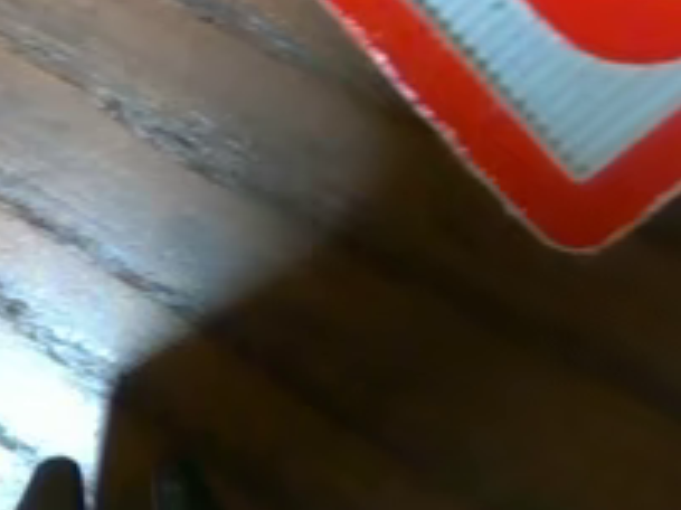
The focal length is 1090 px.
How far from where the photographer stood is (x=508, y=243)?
95 millimetres

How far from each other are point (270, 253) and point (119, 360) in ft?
0.057

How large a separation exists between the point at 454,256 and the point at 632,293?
14 mm

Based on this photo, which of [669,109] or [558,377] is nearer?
[669,109]

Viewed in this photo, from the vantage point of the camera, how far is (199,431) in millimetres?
101

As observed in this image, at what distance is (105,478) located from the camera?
0.336ft

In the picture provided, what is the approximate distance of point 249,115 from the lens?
9.4 cm

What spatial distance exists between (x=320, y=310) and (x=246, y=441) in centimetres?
1.4

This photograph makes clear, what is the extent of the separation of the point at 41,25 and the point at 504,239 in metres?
0.044

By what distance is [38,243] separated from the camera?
3.85 inches

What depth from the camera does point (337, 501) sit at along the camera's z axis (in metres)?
0.101

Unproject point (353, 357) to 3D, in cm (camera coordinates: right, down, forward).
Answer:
(0.1, 0.9, 9.8)

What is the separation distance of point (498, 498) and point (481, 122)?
0.151 ft

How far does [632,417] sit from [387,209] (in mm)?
26

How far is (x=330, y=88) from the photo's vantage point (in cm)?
9.3

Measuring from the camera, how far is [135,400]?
100mm

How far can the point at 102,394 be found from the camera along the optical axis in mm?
100

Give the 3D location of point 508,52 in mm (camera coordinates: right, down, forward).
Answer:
(9, -11, 63)

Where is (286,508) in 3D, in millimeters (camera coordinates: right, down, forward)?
(-5, 23, 102)

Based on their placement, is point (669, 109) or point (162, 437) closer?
point (669, 109)
